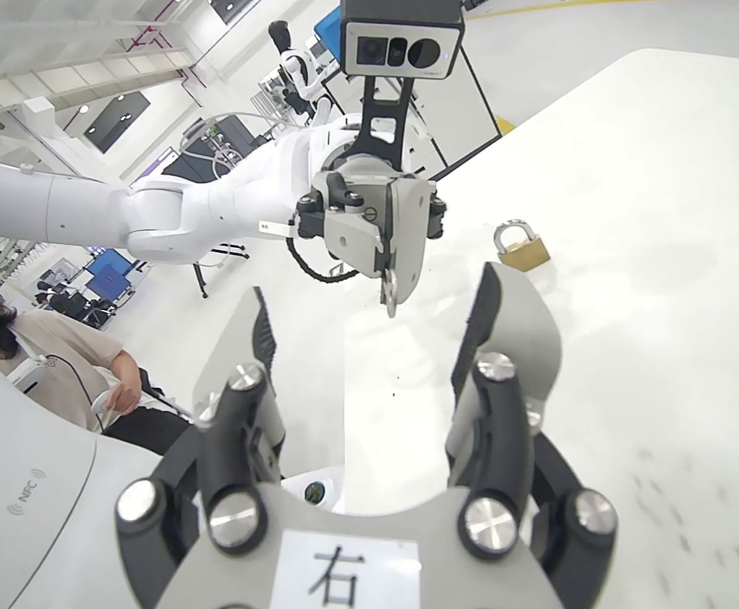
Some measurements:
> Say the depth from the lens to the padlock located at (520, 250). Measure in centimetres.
35.6 cm.
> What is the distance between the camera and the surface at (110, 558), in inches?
10.9 in.
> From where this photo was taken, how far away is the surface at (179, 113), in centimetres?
526.7 cm.
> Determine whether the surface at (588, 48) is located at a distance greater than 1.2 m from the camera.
Yes.
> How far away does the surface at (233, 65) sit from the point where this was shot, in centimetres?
522.2 cm.
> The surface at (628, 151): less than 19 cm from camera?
No.
